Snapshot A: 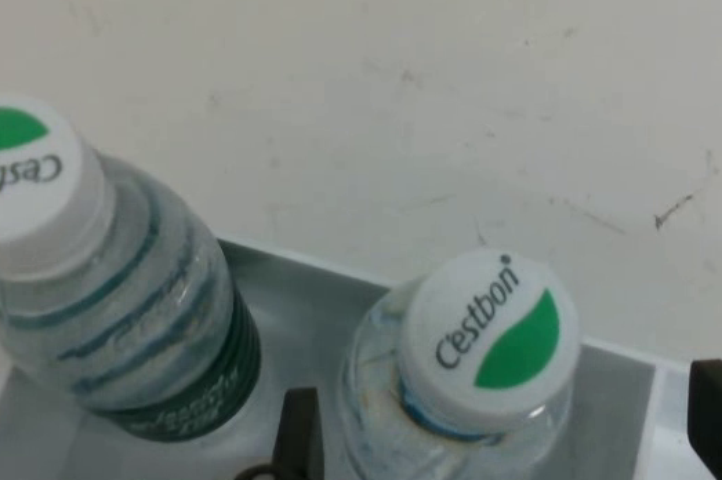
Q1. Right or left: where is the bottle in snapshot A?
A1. left

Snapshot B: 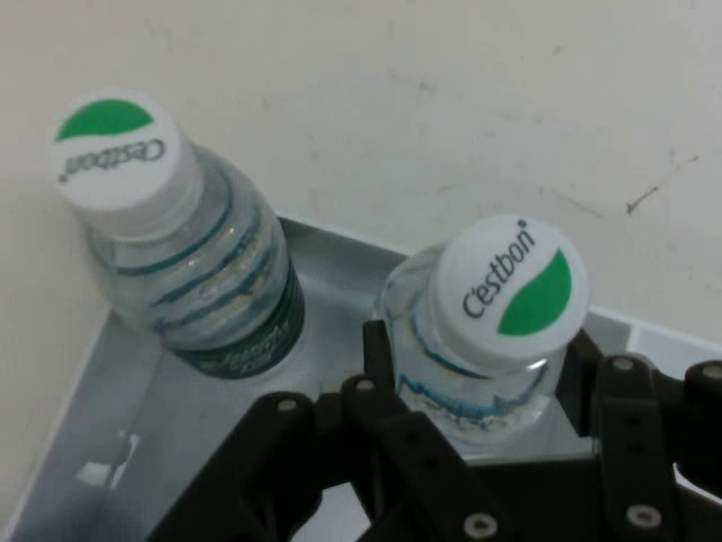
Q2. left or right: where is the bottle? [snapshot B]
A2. left

